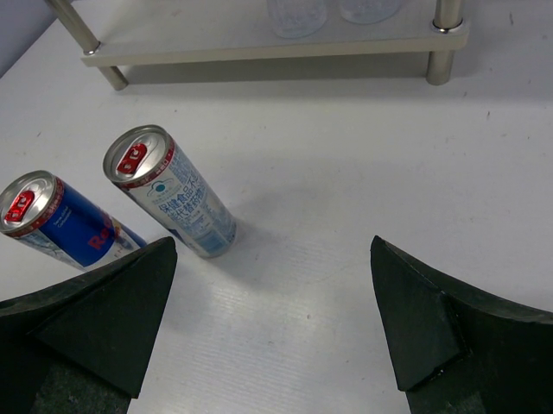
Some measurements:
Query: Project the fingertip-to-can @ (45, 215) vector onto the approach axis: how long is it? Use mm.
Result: 61 millimetres
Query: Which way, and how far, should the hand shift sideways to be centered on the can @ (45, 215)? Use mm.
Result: Left by 160 millimetres
